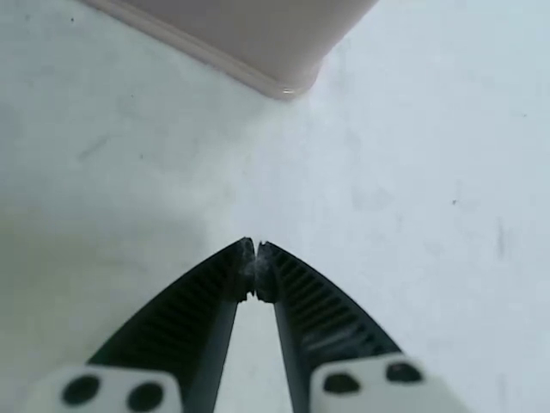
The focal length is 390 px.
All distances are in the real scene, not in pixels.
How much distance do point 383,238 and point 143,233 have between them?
10.7 cm

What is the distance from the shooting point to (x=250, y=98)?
17.6 cm

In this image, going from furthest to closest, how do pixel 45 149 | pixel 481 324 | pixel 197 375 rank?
1. pixel 481 324
2. pixel 45 149
3. pixel 197 375

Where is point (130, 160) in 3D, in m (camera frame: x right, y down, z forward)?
(-0.061, -0.018, 0.154)

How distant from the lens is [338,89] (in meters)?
0.192

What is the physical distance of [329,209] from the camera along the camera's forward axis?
177mm

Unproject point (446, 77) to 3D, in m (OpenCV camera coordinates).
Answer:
(0.090, -0.072, 0.217)

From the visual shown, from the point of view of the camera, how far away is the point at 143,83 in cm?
16.2

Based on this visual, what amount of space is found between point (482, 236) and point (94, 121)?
0.190m

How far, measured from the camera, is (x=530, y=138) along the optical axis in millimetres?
227

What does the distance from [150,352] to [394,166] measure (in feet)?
0.480

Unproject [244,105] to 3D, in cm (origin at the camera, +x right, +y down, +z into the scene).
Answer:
(-1.8, -4.6, 17.4)

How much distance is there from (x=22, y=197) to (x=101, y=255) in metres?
0.034

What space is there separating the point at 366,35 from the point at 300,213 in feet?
0.346

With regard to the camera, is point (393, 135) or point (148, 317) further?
point (393, 135)

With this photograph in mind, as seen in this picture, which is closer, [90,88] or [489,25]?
[90,88]

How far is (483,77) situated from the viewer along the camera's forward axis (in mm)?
226

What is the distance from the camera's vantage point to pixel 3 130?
0.466 feet

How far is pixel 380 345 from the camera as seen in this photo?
0.087m

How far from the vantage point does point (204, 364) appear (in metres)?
0.084

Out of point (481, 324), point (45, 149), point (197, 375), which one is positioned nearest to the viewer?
point (197, 375)

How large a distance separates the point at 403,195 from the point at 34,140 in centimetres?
16.0

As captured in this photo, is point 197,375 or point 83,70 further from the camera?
point 83,70
